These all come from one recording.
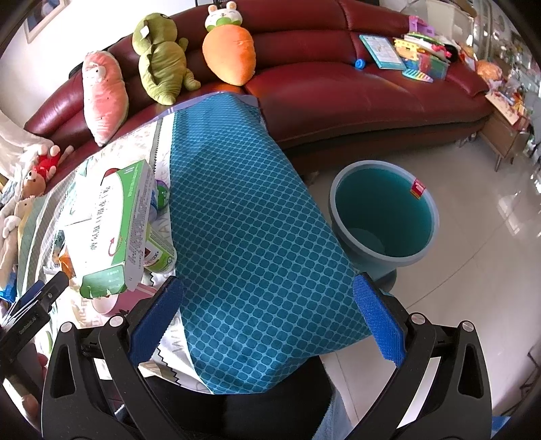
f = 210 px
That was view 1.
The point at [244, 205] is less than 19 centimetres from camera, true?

No

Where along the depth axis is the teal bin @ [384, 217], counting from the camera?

The z-distance from the camera to the teal bin @ [384, 217] is 49.1 centimetres.

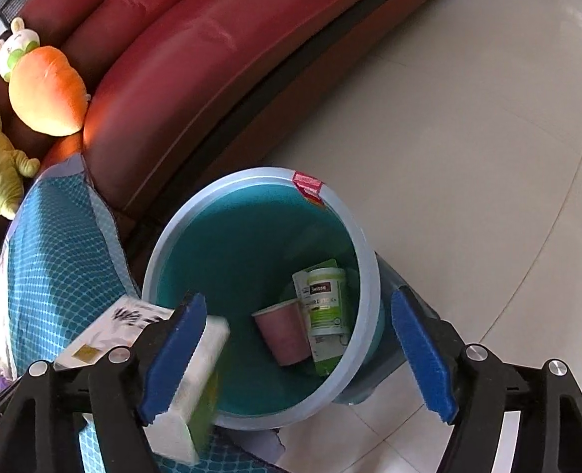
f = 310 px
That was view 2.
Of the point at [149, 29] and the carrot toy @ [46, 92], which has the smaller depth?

From the camera's viewpoint, the closer of the point at [149, 29] and the carrot toy @ [46, 92] is the carrot toy @ [46, 92].

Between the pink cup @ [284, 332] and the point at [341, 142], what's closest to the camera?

The pink cup @ [284, 332] and the point at [341, 142] differ in depth, and the closer of them is the pink cup @ [284, 332].

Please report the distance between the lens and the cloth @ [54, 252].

The distance from the camera to the cloth @ [54, 252] comes out to 32.9 centimetres.

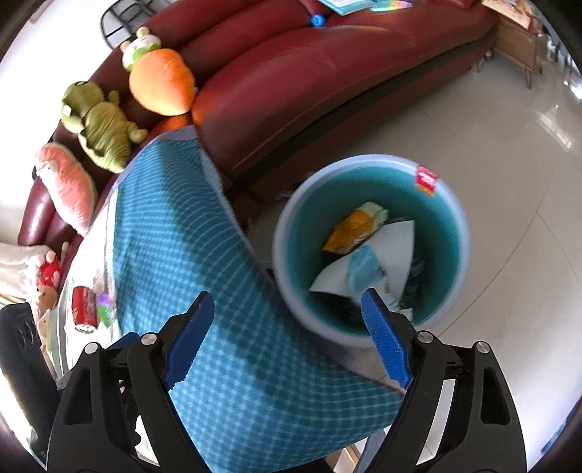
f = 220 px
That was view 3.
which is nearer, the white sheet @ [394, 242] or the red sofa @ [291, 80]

For the white sheet @ [394, 242] versus the red sofa @ [291, 80], closer to the camera is the white sheet.

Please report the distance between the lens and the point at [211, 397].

The distance from the camera to the point at [211, 397] comes out to 16.9 centimetres.

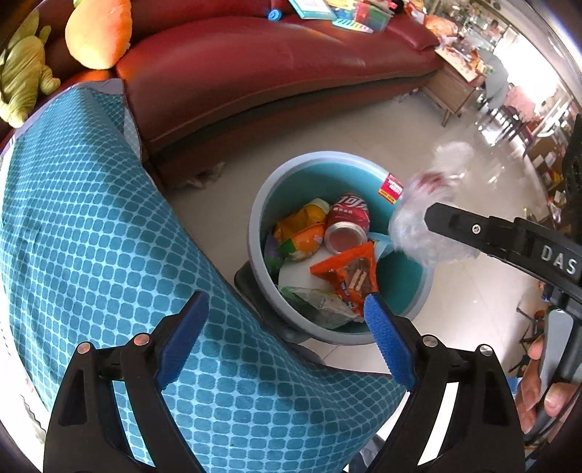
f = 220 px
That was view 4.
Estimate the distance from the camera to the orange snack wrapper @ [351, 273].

Seen from the camera, the orange snack wrapper @ [351, 273] lies at a depth of 24.5 centimetres.

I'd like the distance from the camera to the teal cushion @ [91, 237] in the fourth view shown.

The distance from the camera to the teal cushion @ [91, 237] in the fourth view shown is 12.7 centimetres.

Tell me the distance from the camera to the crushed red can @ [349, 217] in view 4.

The distance from the camera to the crushed red can @ [349, 217] in view 4 comes out to 29.4 centimetres.

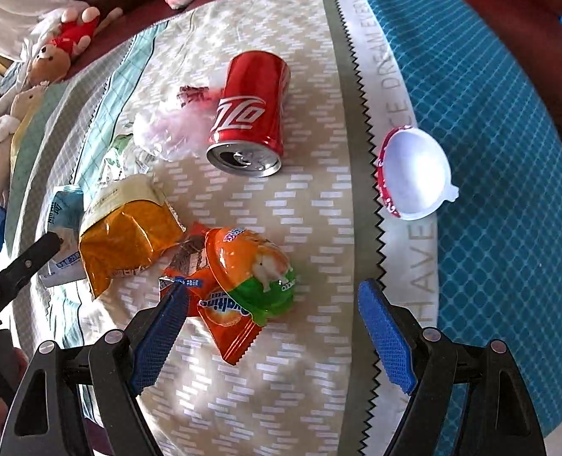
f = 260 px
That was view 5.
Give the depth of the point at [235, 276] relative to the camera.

The camera is separated from the point at [235, 276] by 13.9 centimetres.

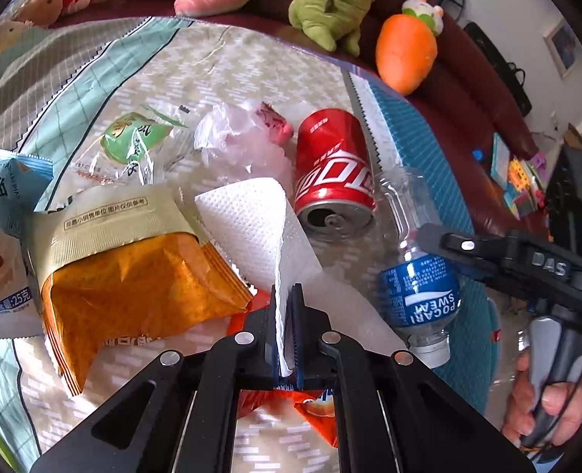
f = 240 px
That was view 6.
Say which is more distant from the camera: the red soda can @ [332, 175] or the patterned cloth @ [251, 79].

As for the red soda can @ [332, 175] and the patterned cloth @ [251, 79], the farther away is the patterned cloth.

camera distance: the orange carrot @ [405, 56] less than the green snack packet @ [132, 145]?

No

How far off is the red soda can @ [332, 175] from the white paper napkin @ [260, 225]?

From the white paper napkin @ [260, 225] to the red soda can @ [332, 175] it is 5.3 centimetres.

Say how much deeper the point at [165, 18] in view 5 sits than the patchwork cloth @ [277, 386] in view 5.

The camera's distance to the point at [165, 18] in view 5 is greater than its distance to the patchwork cloth @ [277, 386] in view 5 by 32.7 centimetres.

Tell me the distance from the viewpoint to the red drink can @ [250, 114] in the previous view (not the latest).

The red drink can @ [250, 114] in the previous view (not the latest) lies at roughly 15.6 centimetres from the camera.

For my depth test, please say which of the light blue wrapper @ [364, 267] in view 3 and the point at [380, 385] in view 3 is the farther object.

Between the light blue wrapper @ [364, 267] in view 3 and the point at [380, 385] in view 3, the greater distance from the camera belongs to the light blue wrapper @ [364, 267] in view 3.

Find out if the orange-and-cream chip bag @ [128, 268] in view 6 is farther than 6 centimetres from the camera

Yes

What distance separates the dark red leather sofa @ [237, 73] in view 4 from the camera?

The dark red leather sofa @ [237, 73] in view 4 has a depth from the camera of 38.0 centimetres.

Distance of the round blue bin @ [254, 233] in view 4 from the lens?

From where the picture was taken, the round blue bin @ [254, 233] in view 4 is about 21.3 centimetres away.

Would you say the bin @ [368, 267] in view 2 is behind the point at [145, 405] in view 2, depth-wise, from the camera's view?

Yes

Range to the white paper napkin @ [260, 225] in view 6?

The image puts the white paper napkin @ [260, 225] in view 6 at a depth of 12.7 centimetres.

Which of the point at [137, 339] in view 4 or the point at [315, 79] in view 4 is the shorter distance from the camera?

Measured from the camera, the closer of the point at [137, 339] in view 4 and the point at [315, 79] in view 4 is the point at [137, 339] in view 4.

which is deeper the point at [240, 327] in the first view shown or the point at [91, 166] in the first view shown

Of the point at [240, 327] in the first view shown and the point at [91, 166] in the first view shown, the one farther from the camera is the point at [91, 166] in the first view shown.

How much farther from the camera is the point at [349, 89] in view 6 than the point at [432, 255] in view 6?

Relative to the point at [432, 255] in view 6, the point at [349, 89] in view 6 is further back by 17.3 centimetres.

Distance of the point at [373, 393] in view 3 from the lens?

The point at [373, 393] in view 3 has a depth from the camera of 16.9 centimetres.

